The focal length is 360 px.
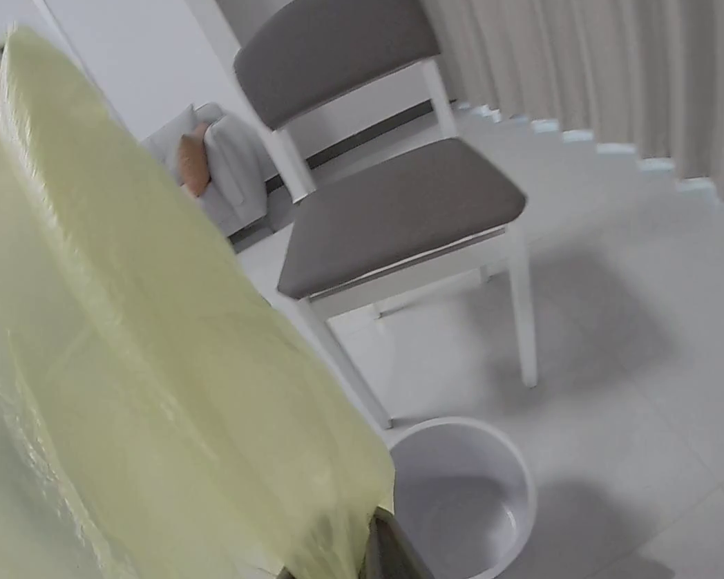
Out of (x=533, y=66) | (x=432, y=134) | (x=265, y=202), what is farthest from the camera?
(x=432, y=134)

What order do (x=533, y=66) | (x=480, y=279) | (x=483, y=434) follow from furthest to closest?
(x=533, y=66) > (x=480, y=279) > (x=483, y=434)

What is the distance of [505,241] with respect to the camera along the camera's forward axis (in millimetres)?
499

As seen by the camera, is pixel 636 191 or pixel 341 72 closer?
pixel 341 72

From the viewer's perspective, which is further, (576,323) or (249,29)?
(249,29)

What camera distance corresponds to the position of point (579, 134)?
144.7 cm

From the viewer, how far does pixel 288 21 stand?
59.7cm

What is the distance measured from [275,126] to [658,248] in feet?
3.35

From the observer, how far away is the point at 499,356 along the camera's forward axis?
31.40 inches

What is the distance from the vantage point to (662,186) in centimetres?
99.7

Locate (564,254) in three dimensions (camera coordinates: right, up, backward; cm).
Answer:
(57.7, 10.8, -95.4)

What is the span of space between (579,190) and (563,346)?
70.6 cm

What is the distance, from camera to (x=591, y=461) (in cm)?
54.4

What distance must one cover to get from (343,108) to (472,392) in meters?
2.17

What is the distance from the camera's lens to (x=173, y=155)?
6.328 ft

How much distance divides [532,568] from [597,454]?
238 mm

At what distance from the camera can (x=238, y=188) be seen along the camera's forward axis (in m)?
1.69

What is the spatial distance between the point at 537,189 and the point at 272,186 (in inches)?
70.56

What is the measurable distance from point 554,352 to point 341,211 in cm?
55.7

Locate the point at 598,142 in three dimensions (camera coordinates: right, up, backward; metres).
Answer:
(0.991, 0.633, -1.311)

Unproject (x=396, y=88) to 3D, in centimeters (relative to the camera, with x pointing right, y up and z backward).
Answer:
(24.0, 138.4, -232.4)

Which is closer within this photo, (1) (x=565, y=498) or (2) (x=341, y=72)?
(1) (x=565, y=498)

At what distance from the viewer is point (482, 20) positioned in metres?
1.51
